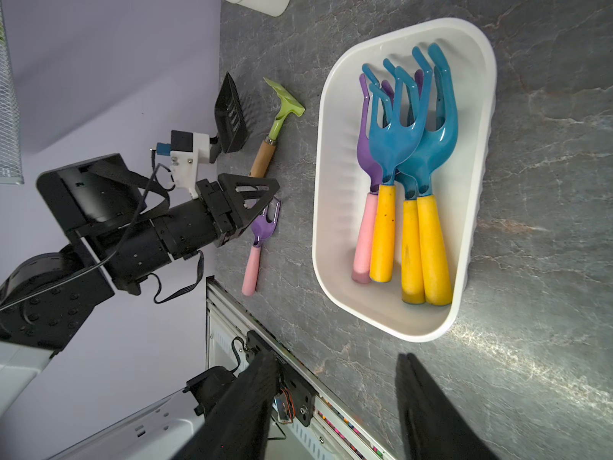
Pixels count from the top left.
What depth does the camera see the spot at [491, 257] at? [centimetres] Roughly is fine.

The spot at [491, 257] sits about 22 cm away.

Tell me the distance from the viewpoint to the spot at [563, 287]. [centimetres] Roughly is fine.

About 19 cm from the camera.

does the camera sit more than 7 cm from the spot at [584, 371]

yep

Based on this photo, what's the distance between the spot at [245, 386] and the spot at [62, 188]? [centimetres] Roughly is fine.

Close to 28 cm.

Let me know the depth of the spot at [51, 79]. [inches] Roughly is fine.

Looks like 17 in.

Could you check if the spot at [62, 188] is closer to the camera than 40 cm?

yep

